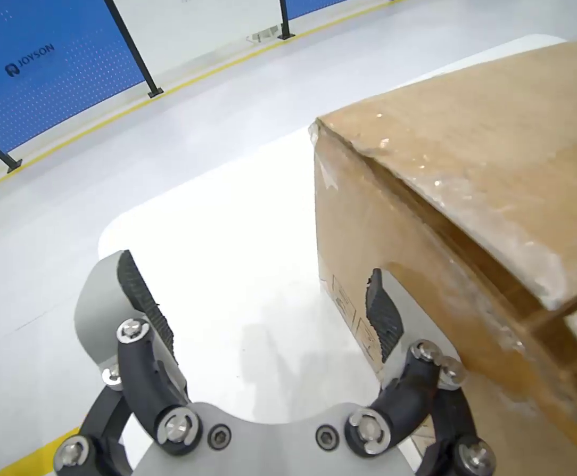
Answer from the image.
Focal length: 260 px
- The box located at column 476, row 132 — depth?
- 0.098 m
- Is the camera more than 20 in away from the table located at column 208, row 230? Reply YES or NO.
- NO
